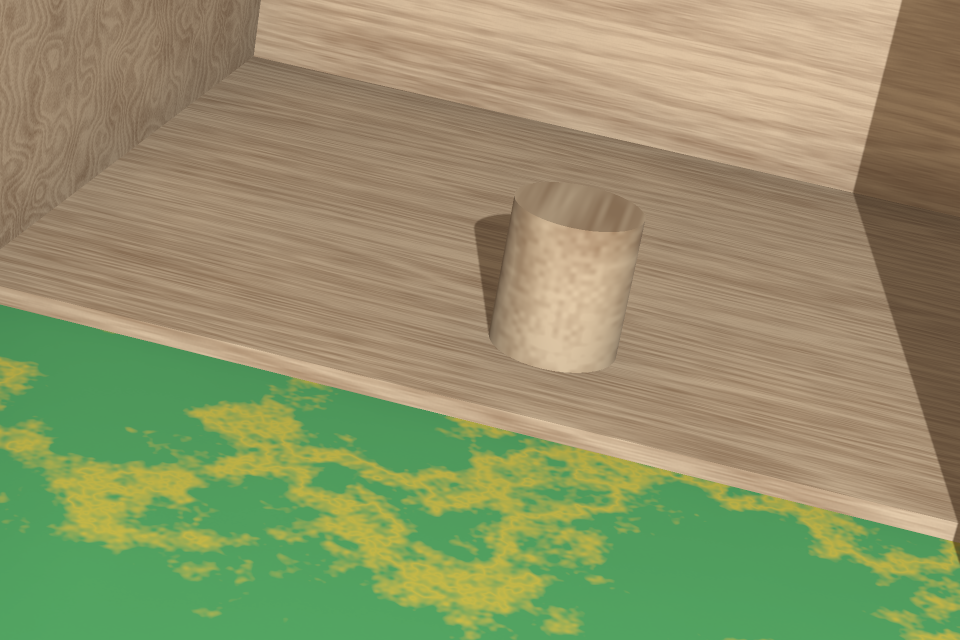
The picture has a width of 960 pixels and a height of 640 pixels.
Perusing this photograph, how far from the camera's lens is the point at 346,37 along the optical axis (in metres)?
0.876

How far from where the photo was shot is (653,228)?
0.772 m

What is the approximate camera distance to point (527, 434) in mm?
606

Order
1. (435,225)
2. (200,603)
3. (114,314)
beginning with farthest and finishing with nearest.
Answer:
(435,225) > (114,314) > (200,603)

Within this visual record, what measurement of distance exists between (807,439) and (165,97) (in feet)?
0.972

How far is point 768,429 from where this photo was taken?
24.57 inches

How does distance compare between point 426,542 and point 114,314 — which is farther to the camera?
point 114,314

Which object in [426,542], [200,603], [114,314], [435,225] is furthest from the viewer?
[435,225]

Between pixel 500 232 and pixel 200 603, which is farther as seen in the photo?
pixel 500 232

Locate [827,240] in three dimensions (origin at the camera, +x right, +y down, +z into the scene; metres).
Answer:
(0.134, -0.031, 0.793)

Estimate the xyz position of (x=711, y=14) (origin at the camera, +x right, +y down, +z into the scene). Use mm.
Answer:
(95, -125, 840)

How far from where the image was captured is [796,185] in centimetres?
85.0

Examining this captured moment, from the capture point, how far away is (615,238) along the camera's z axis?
2.043ft

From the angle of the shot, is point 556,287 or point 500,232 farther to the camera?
point 500,232

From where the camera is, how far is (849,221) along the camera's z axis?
819 mm

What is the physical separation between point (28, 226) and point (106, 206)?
0.119ft

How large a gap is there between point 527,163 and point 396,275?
0.147 meters

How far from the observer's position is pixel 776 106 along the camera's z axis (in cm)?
84.7

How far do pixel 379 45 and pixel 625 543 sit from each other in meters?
0.374

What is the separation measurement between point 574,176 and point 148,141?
0.168m

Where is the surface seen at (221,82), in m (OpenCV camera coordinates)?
(-0.107, -0.098, 0.847)

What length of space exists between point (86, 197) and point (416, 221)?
0.117 meters

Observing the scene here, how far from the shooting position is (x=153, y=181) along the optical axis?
72.9 cm
